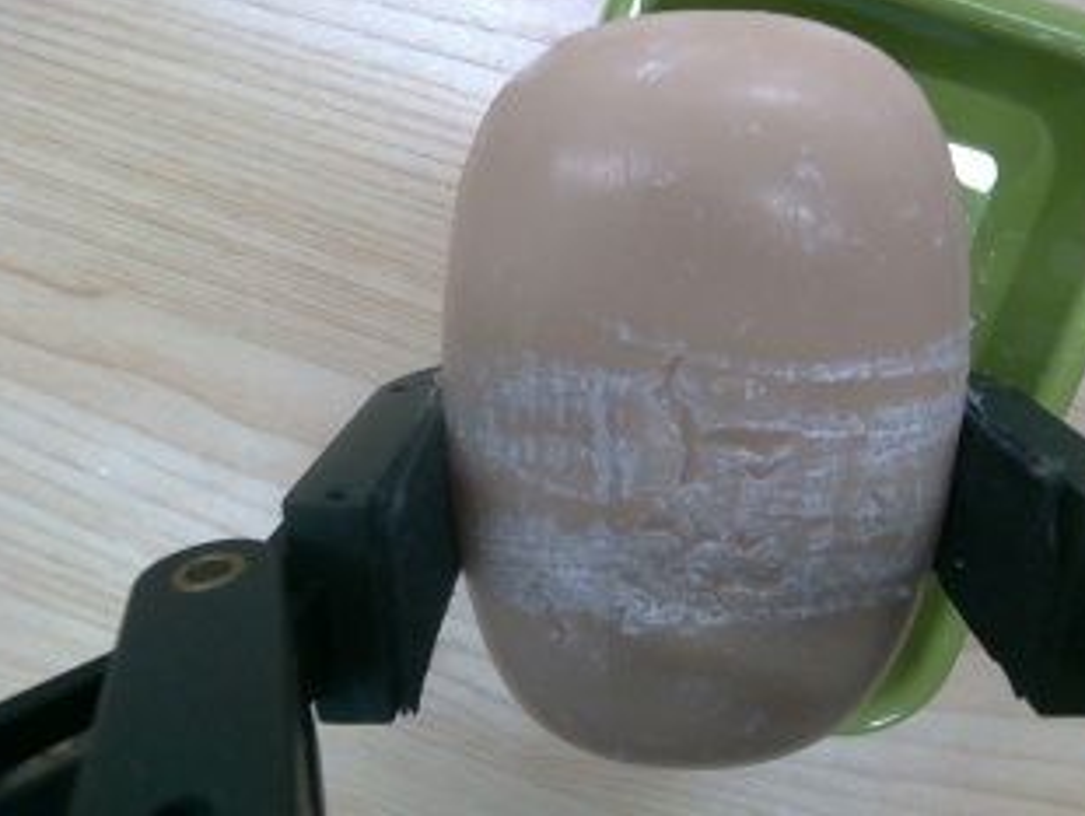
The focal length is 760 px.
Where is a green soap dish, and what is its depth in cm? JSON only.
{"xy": [1048, 89], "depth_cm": 12.4}
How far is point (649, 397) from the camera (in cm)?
7.1
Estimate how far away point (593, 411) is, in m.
0.072
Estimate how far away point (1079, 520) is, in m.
0.069
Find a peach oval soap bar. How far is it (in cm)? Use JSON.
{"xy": [705, 323], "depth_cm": 6.9}
